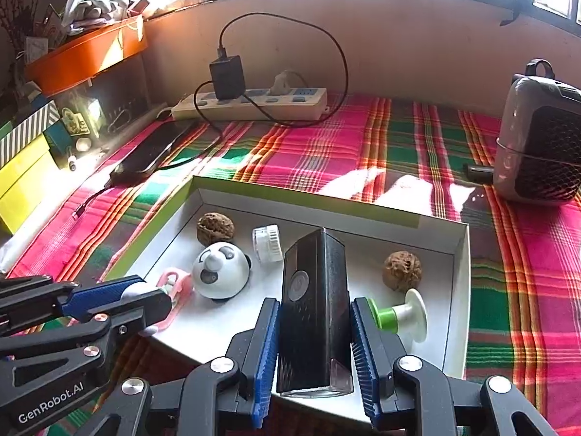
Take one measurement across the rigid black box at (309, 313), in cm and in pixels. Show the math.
True size ≈ 2.6 cm
Endpoints: (280, 314), (349, 312)
Size in the image = √((349 − 280)² + (314 − 312)²) = 69 px
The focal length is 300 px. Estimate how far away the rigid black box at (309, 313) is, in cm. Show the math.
Distance from the camera = focal length × true size / size in the image = 300 × 2.6 / 69 = 11.3 cm
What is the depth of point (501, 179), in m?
0.25
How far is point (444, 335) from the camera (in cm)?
17.6
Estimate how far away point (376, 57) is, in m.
0.42
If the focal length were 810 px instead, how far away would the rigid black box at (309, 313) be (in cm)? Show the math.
Distance from the camera = focal length × true size / size in the image = 810 × 2.6 / 69 = 30.5 cm
